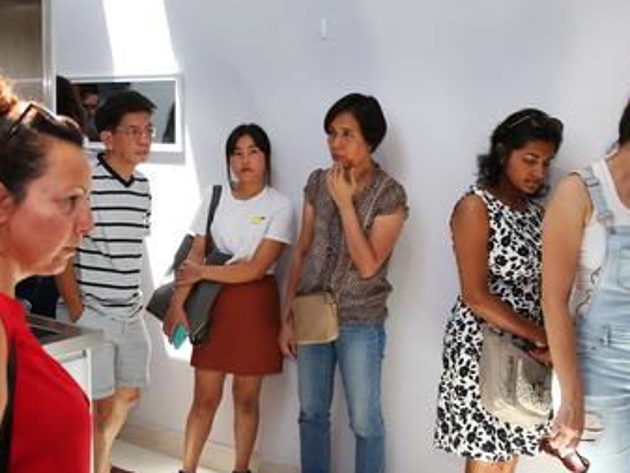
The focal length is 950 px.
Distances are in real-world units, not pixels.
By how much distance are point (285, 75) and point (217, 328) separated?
1031 mm

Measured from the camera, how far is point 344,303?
3428mm

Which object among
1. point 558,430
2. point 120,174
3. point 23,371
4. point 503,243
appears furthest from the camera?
point 120,174

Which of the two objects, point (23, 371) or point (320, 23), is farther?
point (320, 23)

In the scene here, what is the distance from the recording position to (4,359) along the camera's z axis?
114cm

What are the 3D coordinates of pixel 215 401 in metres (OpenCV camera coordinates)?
(-0.40, 0.67, 3.84)

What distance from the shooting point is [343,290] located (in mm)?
3421

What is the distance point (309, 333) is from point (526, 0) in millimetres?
1363

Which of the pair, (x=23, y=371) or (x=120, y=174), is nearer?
(x=23, y=371)

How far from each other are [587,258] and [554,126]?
654 millimetres

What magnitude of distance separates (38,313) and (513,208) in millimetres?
1896

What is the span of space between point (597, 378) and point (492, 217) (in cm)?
63

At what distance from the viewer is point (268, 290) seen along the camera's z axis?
3.70 metres

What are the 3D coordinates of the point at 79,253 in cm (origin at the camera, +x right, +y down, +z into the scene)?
(-85, 6, 341)

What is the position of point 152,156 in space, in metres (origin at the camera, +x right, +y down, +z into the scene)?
(-0.74, -0.36, 4.28)

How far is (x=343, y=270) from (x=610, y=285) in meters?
1.20

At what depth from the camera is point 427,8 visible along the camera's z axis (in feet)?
11.2

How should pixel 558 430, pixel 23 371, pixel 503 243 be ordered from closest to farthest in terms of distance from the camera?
pixel 23 371
pixel 558 430
pixel 503 243

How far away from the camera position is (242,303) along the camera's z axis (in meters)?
3.66

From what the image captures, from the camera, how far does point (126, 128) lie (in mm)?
3363

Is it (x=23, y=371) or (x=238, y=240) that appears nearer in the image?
(x=23, y=371)

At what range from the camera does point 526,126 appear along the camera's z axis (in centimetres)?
290

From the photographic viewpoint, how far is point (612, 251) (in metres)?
2.38
